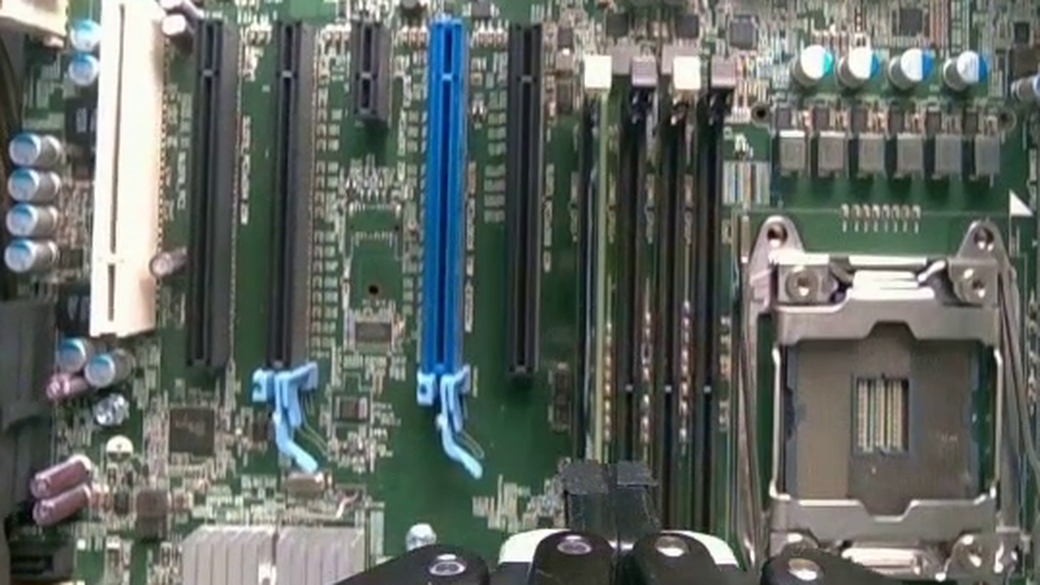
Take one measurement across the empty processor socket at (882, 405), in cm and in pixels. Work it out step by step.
True size ≈ 6.3 cm
Endpoints: (764, 408), (999, 403)
Size in pixels = √((999 - 764)² + (408 - 403)²) = 235 px
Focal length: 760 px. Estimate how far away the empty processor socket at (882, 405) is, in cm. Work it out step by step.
Distance = focal length × true size / size in pixels = 760 × 6.3 / 235 = 20.4 cm
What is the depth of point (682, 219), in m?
0.203
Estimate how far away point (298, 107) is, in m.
0.198
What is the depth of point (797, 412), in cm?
20.0
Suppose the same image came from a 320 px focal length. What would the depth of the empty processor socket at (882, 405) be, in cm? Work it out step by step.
Distance = focal length × true size / size in pixels = 320 × 6.3 / 235 = 8.6 cm
